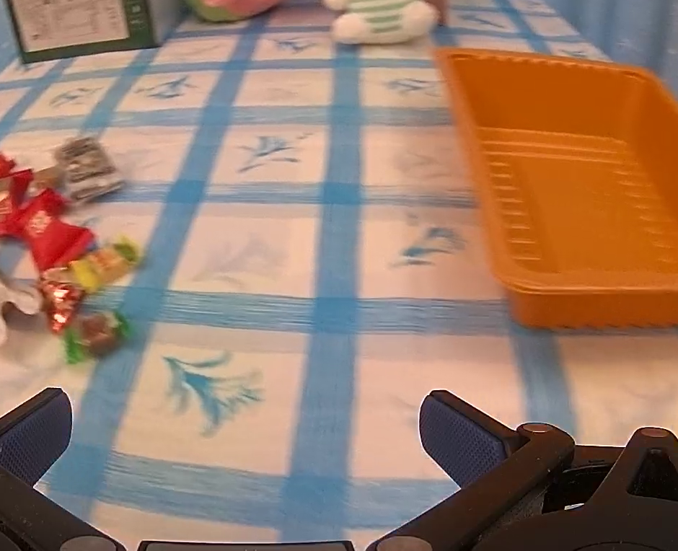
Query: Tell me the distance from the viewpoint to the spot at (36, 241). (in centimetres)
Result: 32.8 centimetres
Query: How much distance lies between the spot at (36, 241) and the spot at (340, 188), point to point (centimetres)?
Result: 22.2 centimetres
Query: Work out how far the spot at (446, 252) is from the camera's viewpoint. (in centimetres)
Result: 35.1 centimetres
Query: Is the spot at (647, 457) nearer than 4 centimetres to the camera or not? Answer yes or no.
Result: no
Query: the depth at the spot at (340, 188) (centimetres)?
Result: 39.8 centimetres
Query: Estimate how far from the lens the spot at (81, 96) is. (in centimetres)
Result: 51.3 centimetres
